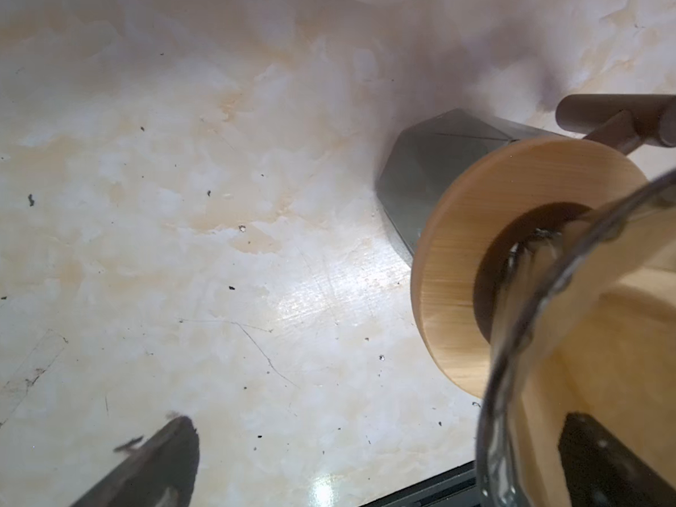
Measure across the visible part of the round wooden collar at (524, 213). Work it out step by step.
True size ≈ 8.5 cm
Opposite edges: (424, 343), (582, 139)
Size in pixels = sqrt((582 - 424)^2 + (343 - 139)^2) = 258 px
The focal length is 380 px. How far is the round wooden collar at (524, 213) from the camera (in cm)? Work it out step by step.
Distance from the camera = focal length * true size / size in pixels = 380 * 8.5 / 258 = 12.5 cm
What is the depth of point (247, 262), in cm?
22.7
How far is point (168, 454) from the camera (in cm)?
8.1
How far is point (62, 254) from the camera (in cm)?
20.6
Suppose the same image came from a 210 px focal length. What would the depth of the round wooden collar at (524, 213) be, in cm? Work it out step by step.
Distance from the camera = focal length * true size / size in pixels = 210 * 8.5 / 258 = 6.9 cm
